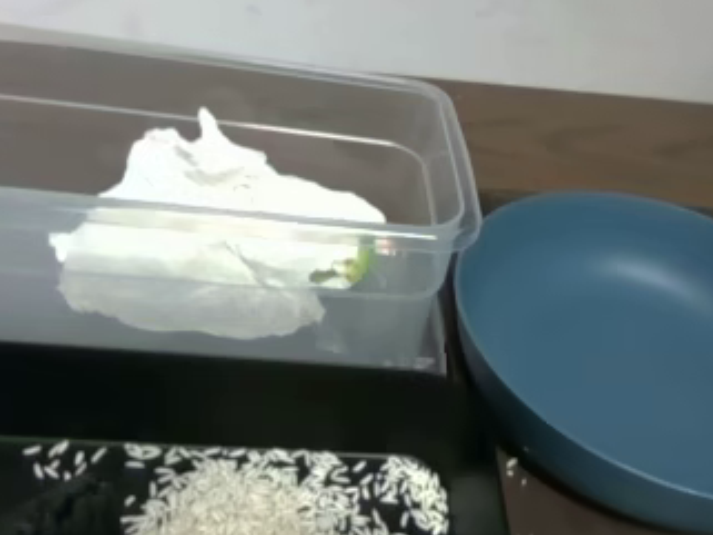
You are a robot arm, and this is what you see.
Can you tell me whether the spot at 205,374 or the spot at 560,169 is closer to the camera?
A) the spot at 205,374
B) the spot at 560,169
A
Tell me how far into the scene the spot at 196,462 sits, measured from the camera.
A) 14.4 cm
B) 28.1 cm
B
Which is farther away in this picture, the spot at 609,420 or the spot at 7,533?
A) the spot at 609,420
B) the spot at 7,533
A
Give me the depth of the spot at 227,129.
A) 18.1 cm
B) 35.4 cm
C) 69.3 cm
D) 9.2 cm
B
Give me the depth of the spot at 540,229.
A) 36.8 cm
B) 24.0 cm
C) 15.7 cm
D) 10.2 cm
A
